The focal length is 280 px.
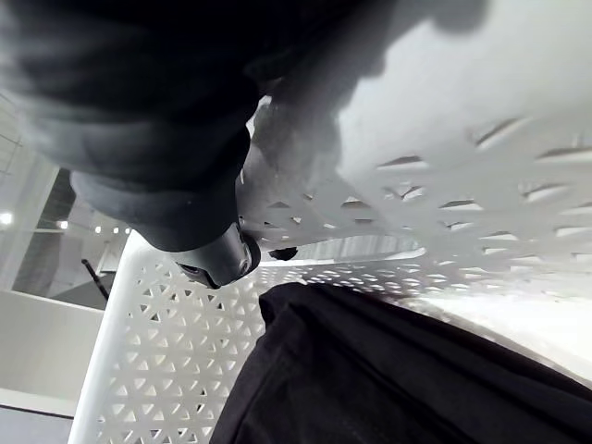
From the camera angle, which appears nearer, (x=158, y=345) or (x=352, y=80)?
(x=352, y=80)

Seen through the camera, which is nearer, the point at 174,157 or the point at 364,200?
the point at 174,157

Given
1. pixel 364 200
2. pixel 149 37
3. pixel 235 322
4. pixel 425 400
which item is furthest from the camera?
pixel 235 322

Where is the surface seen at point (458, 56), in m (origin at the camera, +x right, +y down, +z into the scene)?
(0.021, -0.022, 0.035)

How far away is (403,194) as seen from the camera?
65 mm

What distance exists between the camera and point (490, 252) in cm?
9.1

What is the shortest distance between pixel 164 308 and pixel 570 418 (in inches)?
8.99

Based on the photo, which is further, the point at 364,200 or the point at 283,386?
the point at 283,386

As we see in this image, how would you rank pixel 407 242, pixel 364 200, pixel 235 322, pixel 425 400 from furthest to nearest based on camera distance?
pixel 235 322, pixel 425 400, pixel 407 242, pixel 364 200

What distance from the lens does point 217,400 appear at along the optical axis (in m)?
0.21

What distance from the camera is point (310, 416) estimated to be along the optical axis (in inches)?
5.99

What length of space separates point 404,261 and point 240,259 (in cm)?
7.1

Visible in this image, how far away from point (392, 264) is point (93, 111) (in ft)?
0.39

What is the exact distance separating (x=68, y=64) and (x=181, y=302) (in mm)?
179

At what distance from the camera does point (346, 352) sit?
0.583ft

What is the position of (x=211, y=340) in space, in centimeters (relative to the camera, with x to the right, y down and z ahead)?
(-5.8, 8.2, 21.0)

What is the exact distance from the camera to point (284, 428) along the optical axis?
0.499ft

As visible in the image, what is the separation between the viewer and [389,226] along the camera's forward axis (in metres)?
0.08

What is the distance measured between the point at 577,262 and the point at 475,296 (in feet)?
0.26

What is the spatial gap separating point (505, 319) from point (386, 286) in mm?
71

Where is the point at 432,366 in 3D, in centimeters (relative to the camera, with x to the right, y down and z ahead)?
(8.1, 7.6, 15.5)

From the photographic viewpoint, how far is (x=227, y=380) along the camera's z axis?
21.6cm

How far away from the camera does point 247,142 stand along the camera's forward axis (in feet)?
0.20
